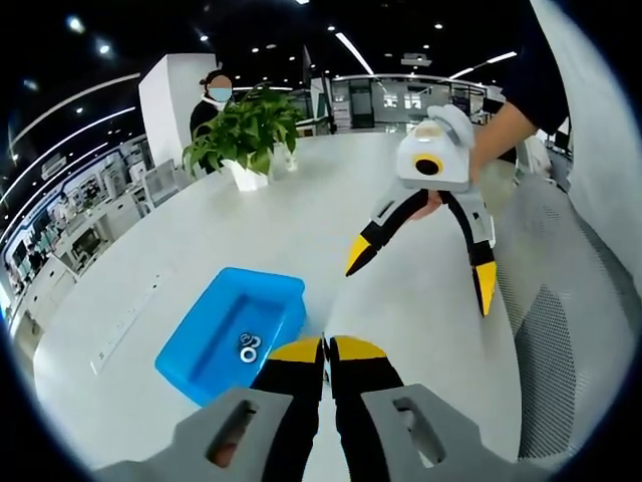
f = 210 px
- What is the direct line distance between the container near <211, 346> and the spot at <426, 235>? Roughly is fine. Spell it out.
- three hundred eighty millimetres
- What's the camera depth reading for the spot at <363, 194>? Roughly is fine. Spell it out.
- five hundred twenty-one millimetres
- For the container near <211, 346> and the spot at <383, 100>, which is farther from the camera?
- the spot at <383, 100>
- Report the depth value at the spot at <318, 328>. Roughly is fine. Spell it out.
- two hundred thirty-two millimetres
